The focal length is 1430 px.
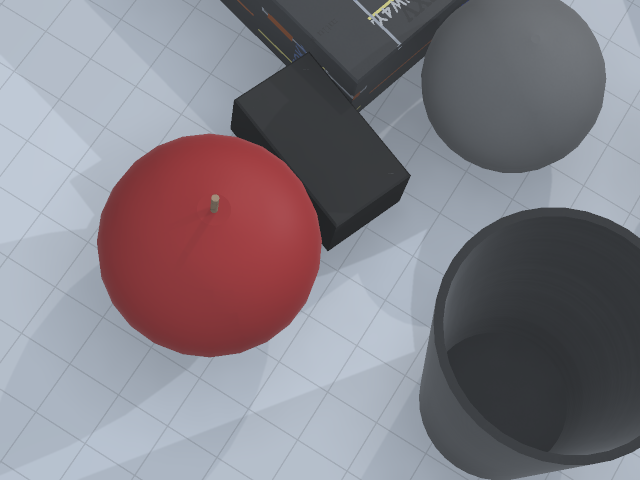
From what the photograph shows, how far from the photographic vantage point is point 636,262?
0.46 meters

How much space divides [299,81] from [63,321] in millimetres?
123

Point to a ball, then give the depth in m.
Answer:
(513, 83), 0.499 m

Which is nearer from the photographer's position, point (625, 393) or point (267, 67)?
point (625, 393)

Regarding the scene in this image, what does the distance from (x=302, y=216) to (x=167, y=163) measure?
4.8 centimetres

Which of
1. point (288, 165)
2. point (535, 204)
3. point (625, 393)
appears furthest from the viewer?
point (535, 204)

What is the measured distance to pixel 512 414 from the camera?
1.709 feet

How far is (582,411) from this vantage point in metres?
0.51

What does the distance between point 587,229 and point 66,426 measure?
19.4cm

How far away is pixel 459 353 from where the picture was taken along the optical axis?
0.53 meters

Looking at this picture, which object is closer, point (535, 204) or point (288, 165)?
point (288, 165)

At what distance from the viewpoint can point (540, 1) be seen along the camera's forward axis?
51.3 centimetres

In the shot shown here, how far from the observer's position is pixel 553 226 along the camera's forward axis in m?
0.46

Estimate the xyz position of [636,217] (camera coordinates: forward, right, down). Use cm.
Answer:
(55.7, 12.3, -0.9)

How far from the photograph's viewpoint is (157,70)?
0.56m

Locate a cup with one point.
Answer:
(536, 347)

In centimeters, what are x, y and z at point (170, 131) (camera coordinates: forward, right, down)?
(54.8, -5.7, -4.1)

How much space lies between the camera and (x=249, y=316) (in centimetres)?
47.0

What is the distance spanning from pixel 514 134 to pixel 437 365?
109mm
